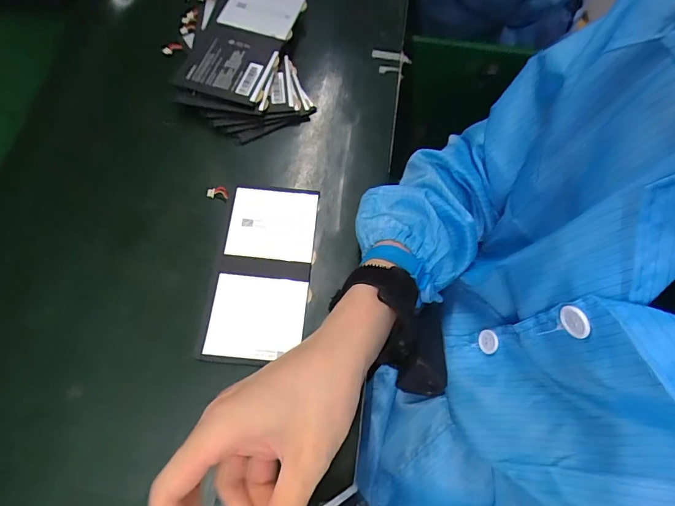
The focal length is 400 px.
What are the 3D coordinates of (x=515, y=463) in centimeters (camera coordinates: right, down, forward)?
(11.8, 14.0, 26.6)

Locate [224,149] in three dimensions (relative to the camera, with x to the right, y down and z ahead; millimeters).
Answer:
(-117, -107, 413)

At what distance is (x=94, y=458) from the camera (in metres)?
0.313

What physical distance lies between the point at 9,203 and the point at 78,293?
133mm

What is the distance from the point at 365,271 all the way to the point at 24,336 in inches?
11.69

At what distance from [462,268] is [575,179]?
115mm

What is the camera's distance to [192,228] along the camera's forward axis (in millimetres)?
380

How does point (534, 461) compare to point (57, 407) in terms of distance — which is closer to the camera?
point (534, 461)

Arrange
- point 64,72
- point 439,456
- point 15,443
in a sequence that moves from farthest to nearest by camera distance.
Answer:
point 64,72, point 439,456, point 15,443

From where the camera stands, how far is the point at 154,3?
1.540 ft

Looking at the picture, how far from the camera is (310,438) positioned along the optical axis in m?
0.211

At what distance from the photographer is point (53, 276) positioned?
35.5 cm

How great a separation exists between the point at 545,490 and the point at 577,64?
0.267 meters

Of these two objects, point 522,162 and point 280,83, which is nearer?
point 522,162

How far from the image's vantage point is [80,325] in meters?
0.341

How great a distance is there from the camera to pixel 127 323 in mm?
340

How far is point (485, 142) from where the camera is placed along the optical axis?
34.0 cm

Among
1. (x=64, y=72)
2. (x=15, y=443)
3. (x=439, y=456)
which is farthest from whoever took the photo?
(x=64, y=72)

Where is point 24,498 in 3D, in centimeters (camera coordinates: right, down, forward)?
(-23.6, 18.5, 30.1)

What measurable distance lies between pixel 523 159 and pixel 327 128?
0.204 m

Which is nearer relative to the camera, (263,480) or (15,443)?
(263,480)

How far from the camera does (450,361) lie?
0.355 m

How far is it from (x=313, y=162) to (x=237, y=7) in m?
0.206
